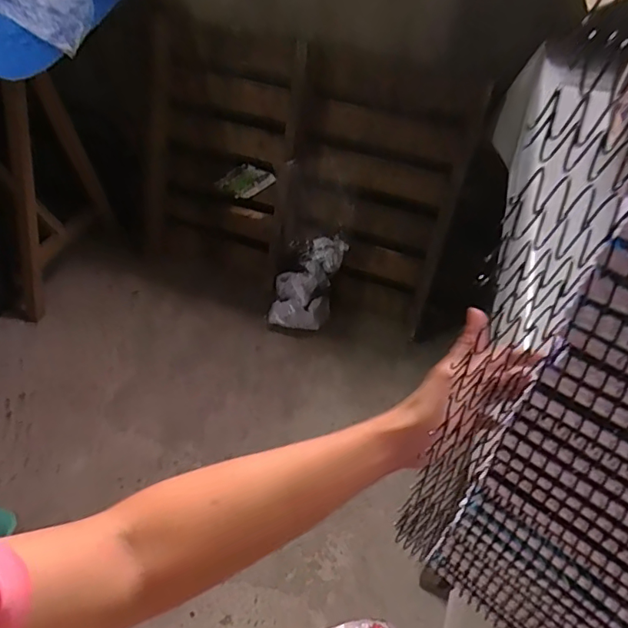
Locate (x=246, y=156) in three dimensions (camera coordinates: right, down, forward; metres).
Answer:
(-0.206, -0.480, 1.534)

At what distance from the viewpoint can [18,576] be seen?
22.3 centimetres

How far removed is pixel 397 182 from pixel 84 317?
0.99m

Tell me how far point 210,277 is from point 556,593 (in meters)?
1.47

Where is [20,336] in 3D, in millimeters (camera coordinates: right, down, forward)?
(-862, 65, 1473)

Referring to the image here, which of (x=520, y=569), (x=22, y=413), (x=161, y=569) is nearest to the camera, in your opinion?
(x=520, y=569)

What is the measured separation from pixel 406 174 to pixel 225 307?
673 mm

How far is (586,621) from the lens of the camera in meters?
0.24

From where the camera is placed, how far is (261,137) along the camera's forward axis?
1480 mm

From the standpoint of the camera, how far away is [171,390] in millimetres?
1336

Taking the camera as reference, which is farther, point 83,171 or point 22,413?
point 83,171

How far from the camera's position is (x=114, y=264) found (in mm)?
1593

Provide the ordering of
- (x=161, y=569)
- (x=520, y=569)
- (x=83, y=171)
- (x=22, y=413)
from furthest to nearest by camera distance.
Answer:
(x=83, y=171) > (x=22, y=413) > (x=161, y=569) > (x=520, y=569)

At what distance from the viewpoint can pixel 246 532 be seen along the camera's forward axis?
1.026 feet

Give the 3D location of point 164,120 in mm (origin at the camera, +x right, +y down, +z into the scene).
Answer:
(-432, -561, 1459)

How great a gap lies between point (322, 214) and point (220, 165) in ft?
1.20

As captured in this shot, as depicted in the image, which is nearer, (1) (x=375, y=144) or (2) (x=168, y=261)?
(1) (x=375, y=144)

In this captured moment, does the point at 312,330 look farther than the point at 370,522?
Yes

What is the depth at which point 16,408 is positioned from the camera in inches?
51.21

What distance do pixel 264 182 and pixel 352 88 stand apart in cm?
36.4

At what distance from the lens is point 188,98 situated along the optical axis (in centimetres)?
143.5

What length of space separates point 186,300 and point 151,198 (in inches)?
13.38

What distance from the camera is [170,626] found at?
0.99 metres
